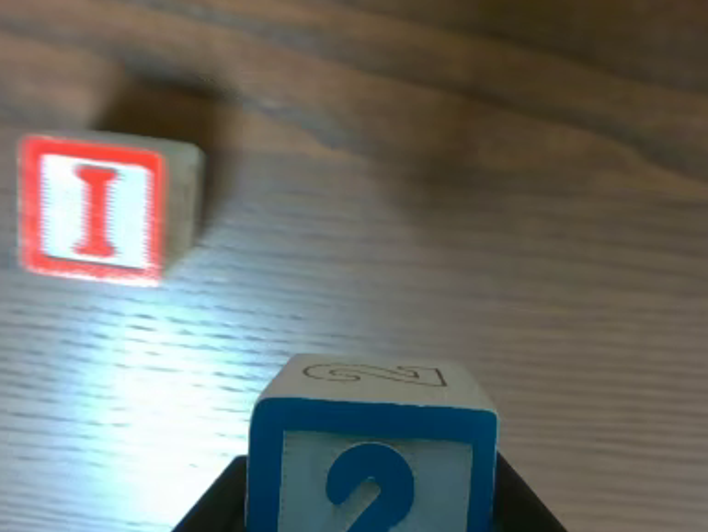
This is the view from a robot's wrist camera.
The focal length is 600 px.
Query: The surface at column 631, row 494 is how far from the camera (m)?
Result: Roughly 0.176 metres.
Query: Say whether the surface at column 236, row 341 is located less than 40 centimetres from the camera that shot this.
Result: yes
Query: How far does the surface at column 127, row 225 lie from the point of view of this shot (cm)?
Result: 12.6 centimetres, roughly.
